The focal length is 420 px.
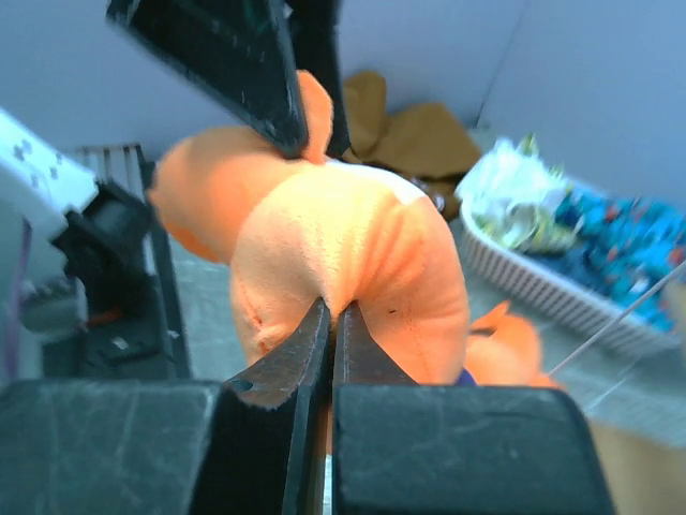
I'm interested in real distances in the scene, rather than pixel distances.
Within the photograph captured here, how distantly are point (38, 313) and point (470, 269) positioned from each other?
565 mm

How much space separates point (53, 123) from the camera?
2.065 feet

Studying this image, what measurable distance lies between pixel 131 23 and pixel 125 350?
15.71 inches

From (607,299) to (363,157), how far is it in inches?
16.04

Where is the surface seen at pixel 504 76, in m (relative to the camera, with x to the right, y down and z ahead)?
(0.324, -0.378, 0.887)

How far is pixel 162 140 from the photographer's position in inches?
28.26

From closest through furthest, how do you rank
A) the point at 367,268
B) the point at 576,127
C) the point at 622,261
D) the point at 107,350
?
the point at 367,268 < the point at 107,350 < the point at 622,261 < the point at 576,127

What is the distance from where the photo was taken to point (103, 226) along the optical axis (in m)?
0.409

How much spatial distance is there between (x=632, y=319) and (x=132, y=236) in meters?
0.582

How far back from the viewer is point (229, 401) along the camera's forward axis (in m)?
0.037

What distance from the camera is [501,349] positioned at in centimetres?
44.4

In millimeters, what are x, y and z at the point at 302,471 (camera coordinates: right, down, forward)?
(-7, 32, 62)

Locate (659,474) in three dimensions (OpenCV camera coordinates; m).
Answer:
(0.343, 0.244, 0.464)

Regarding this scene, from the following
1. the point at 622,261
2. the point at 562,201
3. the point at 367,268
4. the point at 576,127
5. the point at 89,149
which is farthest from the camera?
the point at 576,127

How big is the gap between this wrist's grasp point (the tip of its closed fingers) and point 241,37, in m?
0.112

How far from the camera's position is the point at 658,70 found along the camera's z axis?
0.624 m

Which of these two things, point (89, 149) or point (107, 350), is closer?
point (107, 350)

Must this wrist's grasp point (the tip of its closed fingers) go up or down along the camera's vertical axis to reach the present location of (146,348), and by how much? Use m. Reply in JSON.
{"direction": "down", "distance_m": 0.086}

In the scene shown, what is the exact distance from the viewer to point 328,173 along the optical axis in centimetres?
15.9

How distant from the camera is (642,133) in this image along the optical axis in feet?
2.181

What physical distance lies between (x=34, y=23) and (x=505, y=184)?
2.165ft

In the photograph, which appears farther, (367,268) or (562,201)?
(562,201)

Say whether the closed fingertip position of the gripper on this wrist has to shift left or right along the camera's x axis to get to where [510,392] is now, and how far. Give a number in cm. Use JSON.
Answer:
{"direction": "right", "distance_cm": 1.8}

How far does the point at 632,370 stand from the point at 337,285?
0.601 metres

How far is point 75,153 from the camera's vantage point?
671 millimetres

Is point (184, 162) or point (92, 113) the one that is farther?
point (92, 113)

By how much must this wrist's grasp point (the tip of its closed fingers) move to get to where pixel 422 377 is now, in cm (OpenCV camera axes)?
(3.1, 2.5, 0.0)
